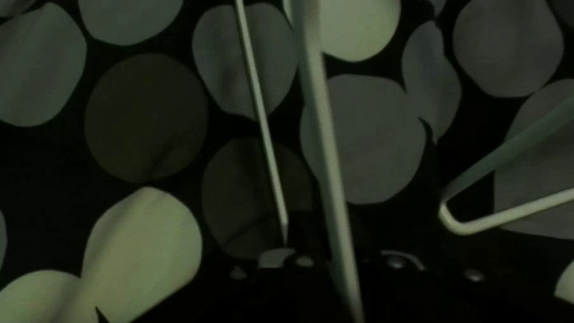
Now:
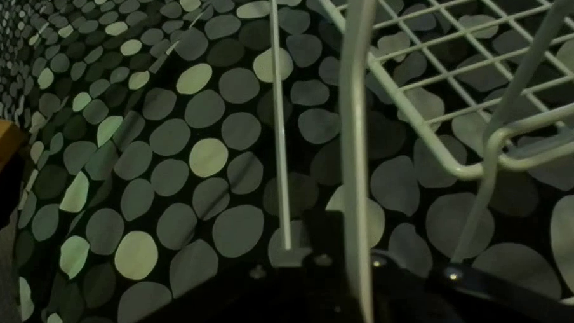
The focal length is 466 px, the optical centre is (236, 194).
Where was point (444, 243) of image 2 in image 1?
[481, 70]
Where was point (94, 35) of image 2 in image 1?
out of view
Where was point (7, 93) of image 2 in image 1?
out of view
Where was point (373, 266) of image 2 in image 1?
on the gripper
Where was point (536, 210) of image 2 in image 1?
out of view
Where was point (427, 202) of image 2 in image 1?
[458, 1]
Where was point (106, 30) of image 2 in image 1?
out of view
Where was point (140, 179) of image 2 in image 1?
out of view
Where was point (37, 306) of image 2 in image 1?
out of view
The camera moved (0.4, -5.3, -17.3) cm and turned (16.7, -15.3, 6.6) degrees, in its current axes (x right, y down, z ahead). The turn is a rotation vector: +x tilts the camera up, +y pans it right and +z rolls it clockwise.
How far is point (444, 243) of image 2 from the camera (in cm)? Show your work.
Match in image 1: (481, 70)
Lens distortion: small
Without the rotation = (481, 70) rotated by (-16.7, 15.3, -6.6) degrees = (641, 160)
Disparity in x = 641 - 444 = 197 px
Pixels from centre = 641 - 236 = 405 px
Depth = (focal length · move right - pixels from centre · move ahead) / disparity = (466 · 0.4 - 405 · (-17.3)) / 197 = (186.4 - (-7006.5)) / 197 = 7192.9 / 197 = 36.5 cm
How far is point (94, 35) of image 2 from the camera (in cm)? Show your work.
Match in image 1: out of view, so can't triangulate
Depth ≈ 60.8 cm
